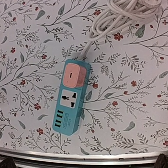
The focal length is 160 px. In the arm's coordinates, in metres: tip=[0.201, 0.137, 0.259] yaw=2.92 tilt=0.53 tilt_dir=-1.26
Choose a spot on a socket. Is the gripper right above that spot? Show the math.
Socket: pixel (69, 100)
Spot straight below the gripper: (119, 110)
Gap right in the picture ≈ -0.098 m
Gap up in the picture ≈ 0.024 m
Picture right, in the arm's axes = (cos(yaw), sin(yaw)) = (cos(2.92), sin(2.92)) = (-0.976, 0.220)
Picture up, in the arm's axes = (-sin(yaw), cos(yaw)) = (-0.220, -0.976)
Move = gap right * picture right + gap up * picture up = -0.098 * (-0.976, 0.220) + 0.024 * (-0.220, -0.976) = (0.090, -0.045) m
Goal = tip + move = (0.201, 0.137) + (0.090, -0.045) = (0.291, 0.092) m
Distance to move = sqrt(0.090^2 + (-0.045)^2) = 0.101 m
Lined up (within 0.02 m)? 0.101 >= 0.02, so no
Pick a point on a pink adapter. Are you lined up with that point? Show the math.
Pink adapter: pixel (74, 76)
Spot straight below the gripper: (119, 110)
Gap right in the picture ≈ -0.070 m
Gap up in the picture ≈ 0.070 m
Picture right, in the arm's axes = (cos(yaw), sin(yaw)) = (cos(2.92), sin(2.92)) = (-0.976, 0.220)
Picture up, in the arm's axes = (-sin(yaw), cos(yaw)) = (-0.220, -0.976)
Move = gap right * picture right + gap up * picture up = -0.070 * (-0.976, 0.220) + 0.070 * (-0.220, -0.976) = (0.053, -0.084) m
Goal = tip + move = (0.201, 0.137) + (0.053, -0.084) = (0.254, 0.053) m
Distance to move = sqrt(0.053^2 + (-0.084)^2) = 0.099 m
Lined up (within 0.02 m)? 0.099 >= 0.02, so no
